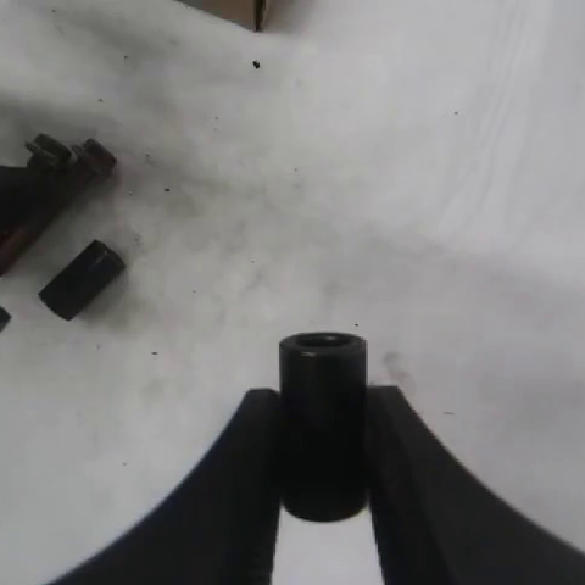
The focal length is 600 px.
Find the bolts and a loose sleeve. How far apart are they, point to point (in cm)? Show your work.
Bolts: pixel (93, 162), depth ~ 26.3 cm
Loose sleeve: pixel (82, 278), depth ~ 25.7 cm
Gap across the image ~ 5.1 cm
Depth gap = 26.3 - 25.7 = 0.6 cm
Total distance = sqrt(gap across the image**2 + depth gap**2) = sqrt(5.1**2 + 0.6**2) = 5.1 cm
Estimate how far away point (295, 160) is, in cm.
28.3
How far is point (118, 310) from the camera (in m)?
0.272
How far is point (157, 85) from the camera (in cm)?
28.1
